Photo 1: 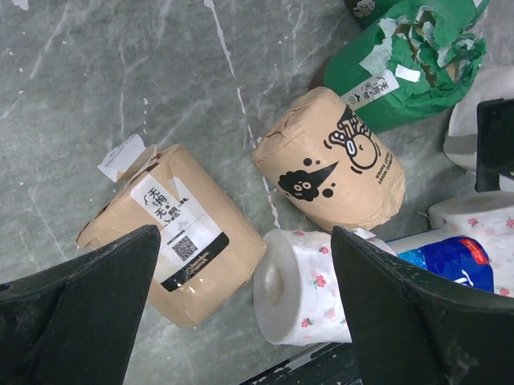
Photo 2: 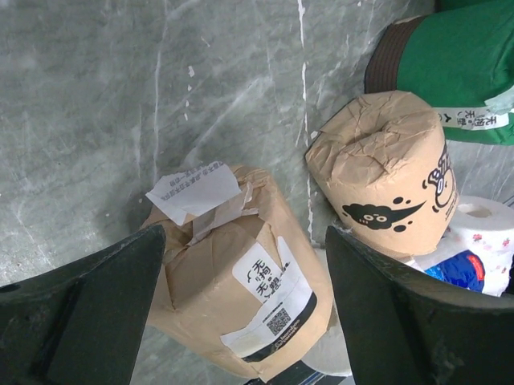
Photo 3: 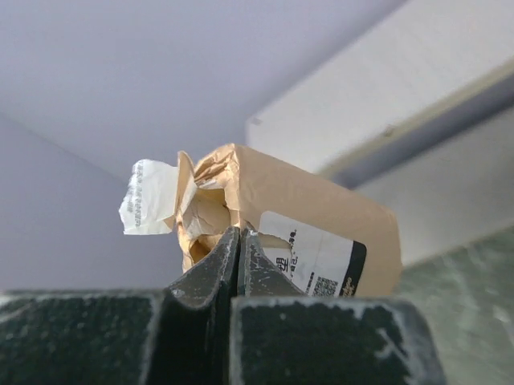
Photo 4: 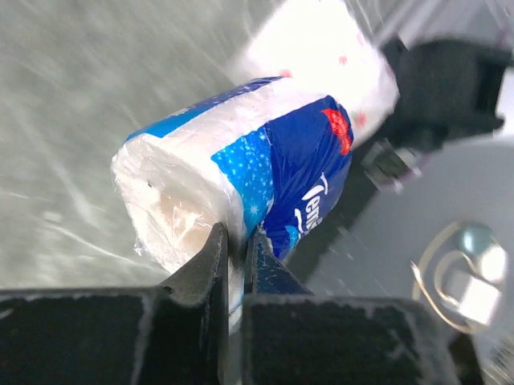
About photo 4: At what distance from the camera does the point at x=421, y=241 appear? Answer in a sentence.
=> The distance from the camera to the point at x=421, y=241 comes out to 424mm.
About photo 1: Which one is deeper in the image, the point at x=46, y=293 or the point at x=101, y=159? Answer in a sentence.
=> Between the point at x=101, y=159 and the point at x=46, y=293, the object deeper in the scene is the point at x=101, y=159.
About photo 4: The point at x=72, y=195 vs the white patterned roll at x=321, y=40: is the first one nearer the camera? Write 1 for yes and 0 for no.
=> 0
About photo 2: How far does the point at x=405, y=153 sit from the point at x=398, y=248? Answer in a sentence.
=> The point at x=398, y=248 and the point at x=405, y=153 are 103mm apart.
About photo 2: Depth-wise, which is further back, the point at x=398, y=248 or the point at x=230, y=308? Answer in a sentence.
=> Out of the point at x=398, y=248 and the point at x=230, y=308, the one further from the camera is the point at x=398, y=248.
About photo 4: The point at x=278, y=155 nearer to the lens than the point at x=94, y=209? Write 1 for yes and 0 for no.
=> 1
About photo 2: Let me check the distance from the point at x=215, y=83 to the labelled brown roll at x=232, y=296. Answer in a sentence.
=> From the point at x=215, y=83 to the labelled brown roll at x=232, y=296 it is 149mm.
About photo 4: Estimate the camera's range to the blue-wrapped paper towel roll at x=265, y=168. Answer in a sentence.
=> In camera coordinates, the blue-wrapped paper towel roll at x=265, y=168 has a depth of 129mm.
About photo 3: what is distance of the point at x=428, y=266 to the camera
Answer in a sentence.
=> Relative to the camera, the point at x=428, y=266 sits at a depth of 561mm.
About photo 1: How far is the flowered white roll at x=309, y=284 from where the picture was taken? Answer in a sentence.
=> As far as I can tell, the flowered white roll at x=309, y=284 is 257mm from the camera.
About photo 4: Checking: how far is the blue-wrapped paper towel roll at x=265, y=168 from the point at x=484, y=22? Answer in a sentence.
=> In the real scene, the blue-wrapped paper towel roll at x=265, y=168 and the point at x=484, y=22 are separated by 475mm, point to point.
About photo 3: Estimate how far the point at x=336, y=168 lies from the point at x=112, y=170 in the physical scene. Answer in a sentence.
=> The 3D distance between the point at x=112, y=170 and the point at x=336, y=168 comes to 512mm.
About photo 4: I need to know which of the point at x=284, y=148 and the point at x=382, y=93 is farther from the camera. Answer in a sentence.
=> From the camera's viewpoint, the farther of the point at x=284, y=148 and the point at x=382, y=93 is the point at x=382, y=93.
